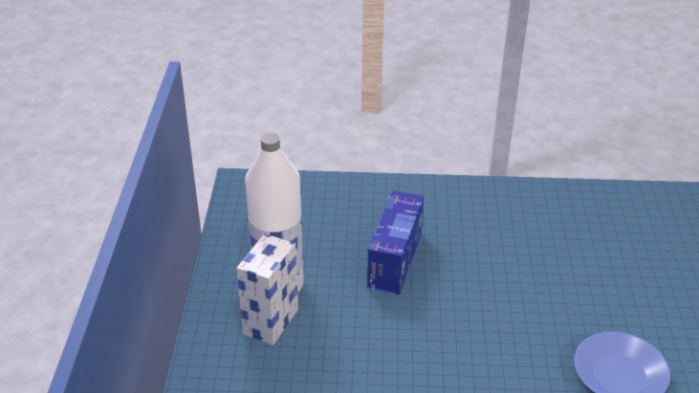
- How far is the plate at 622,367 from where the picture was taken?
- 1.5 meters
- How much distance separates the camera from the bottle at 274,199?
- 1.5 meters
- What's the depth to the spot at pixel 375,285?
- 1.6 meters
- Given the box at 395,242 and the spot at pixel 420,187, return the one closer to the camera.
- the box at 395,242
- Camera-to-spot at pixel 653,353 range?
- 1.5 meters
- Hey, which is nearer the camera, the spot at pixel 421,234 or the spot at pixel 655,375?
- the spot at pixel 655,375
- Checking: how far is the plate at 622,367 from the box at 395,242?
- 0.4 meters
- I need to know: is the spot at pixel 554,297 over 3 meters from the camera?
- nope
